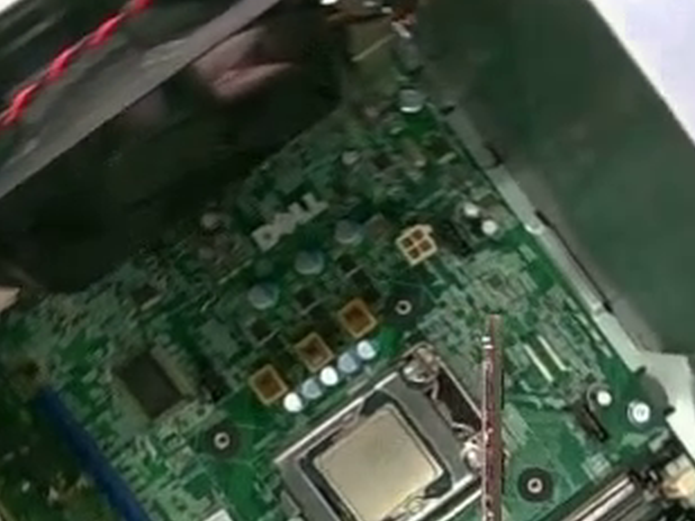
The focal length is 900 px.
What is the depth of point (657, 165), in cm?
18.8
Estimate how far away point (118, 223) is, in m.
0.228
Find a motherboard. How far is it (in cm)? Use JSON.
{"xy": [183, 483], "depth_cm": 29.7}
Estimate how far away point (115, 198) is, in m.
0.207
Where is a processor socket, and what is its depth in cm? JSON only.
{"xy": [378, 472], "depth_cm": 29.5}
